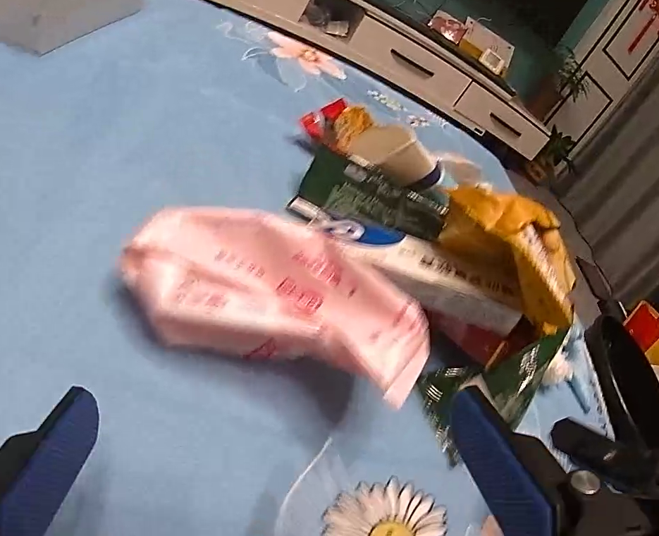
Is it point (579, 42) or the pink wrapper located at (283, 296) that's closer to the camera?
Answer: The pink wrapper located at (283, 296)
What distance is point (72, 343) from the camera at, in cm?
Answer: 15.7cm
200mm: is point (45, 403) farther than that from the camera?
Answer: Nope
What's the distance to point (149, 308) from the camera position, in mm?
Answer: 166mm
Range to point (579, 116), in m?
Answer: 2.293m
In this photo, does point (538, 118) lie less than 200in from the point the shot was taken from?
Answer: Yep
